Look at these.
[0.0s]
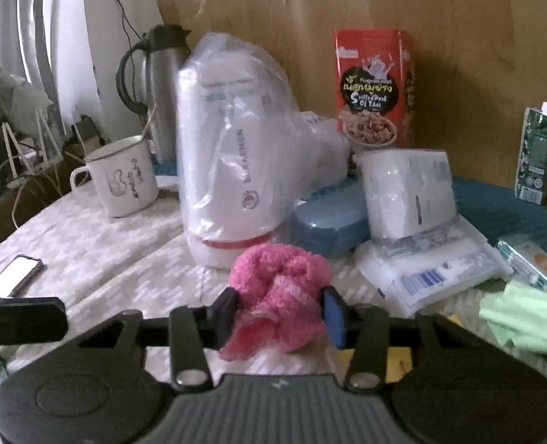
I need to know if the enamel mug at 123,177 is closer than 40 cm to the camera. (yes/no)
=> Yes.
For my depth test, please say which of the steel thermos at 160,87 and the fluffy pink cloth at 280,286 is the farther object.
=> The steel thermos.
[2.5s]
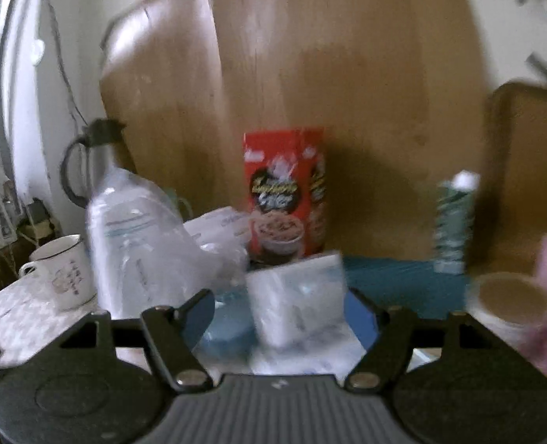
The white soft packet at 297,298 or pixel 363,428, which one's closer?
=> Pixel 363,428.
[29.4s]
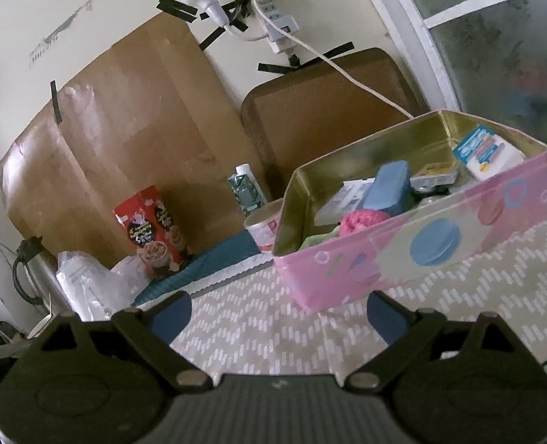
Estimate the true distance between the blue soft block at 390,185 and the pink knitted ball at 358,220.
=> About 10.0 cm.
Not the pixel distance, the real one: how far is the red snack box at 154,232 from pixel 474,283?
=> About 53.0 cm.
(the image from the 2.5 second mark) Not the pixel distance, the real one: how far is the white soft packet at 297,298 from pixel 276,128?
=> About 30.0 cm.
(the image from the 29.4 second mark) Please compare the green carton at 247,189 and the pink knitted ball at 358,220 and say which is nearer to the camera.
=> The pink knitted ball.
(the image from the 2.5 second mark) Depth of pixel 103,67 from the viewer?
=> About 53.7 cm.
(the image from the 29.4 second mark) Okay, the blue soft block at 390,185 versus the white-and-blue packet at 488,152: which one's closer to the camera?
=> The white-and-blue packet.
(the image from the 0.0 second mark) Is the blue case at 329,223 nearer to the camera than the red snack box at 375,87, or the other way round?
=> The blue case.
